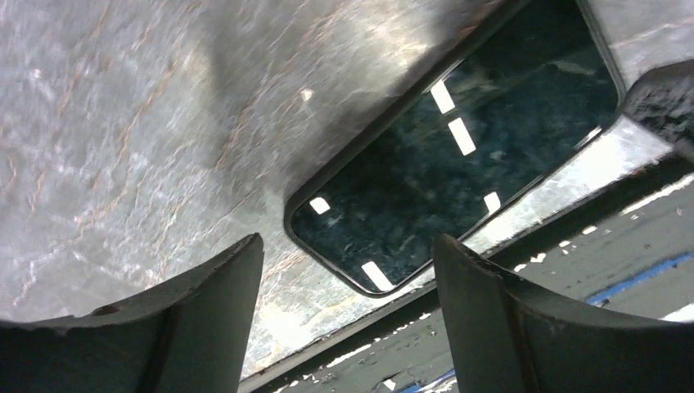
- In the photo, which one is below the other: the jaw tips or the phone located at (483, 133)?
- The jaw tips.
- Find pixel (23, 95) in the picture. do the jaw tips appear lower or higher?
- Lower.
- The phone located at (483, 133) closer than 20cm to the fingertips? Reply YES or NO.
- YES.
